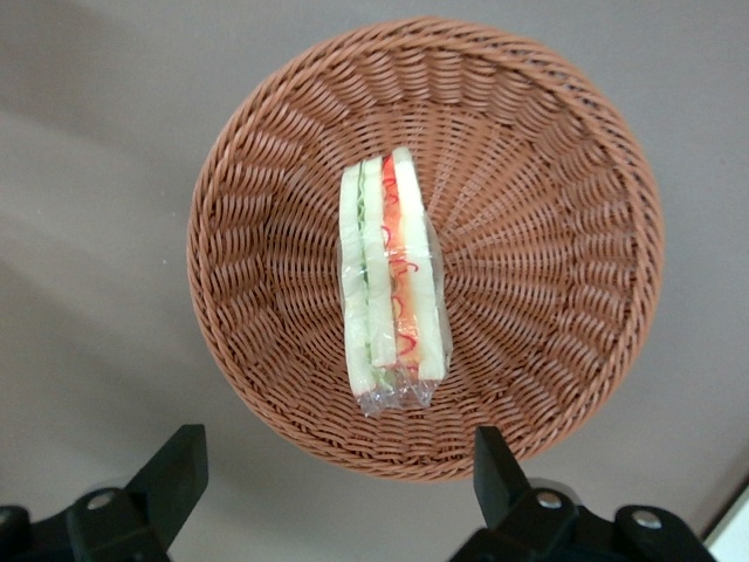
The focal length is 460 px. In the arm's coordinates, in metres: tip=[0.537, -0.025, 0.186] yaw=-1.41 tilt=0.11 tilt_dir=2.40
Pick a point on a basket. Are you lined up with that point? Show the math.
Basket: pixel (540, 190)
Where the gripper would land: (363, 365)
Gap right in the picture ~ 0.107 m
Gap up in the picture ~ 0.080 m
Picture right, in the arm's axes = (cos(yaw), sin(yaw)) = (cos(-1.41), sin(-1.41)) = (0.160, -0.987)
Picture up, in the arm's axes = (-sin(yaw), cos(yaw)) = (0.987, 0.160)
Move = gap right * picture right + gap up * picture up = 0.107 * (0.160, -0.987) + 0.080 * (0.987, 0.160) = (0.096, -0.093) m
Goal = tip + move = (0.537, -0.025) + (0.096, -0.093) = (0.633, -0.118) m
Length of the move = sqrt(0.096**2 + (-0.093)**2) = 0.134 m
Lined up (within 0.02 m)? 0.134 >= 0.02, so no
